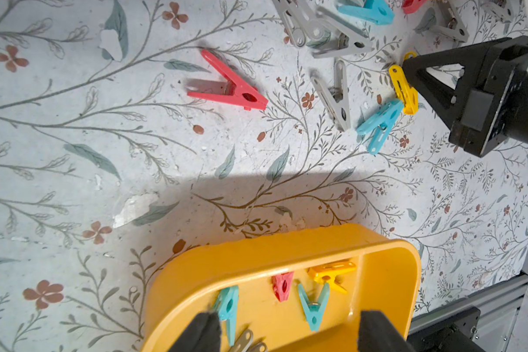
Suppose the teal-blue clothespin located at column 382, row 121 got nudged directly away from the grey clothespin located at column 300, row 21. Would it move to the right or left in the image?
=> right
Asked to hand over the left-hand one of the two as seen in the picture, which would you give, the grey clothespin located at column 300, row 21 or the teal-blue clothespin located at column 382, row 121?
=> the grey clothespin
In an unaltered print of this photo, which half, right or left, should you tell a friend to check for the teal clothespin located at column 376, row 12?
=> right
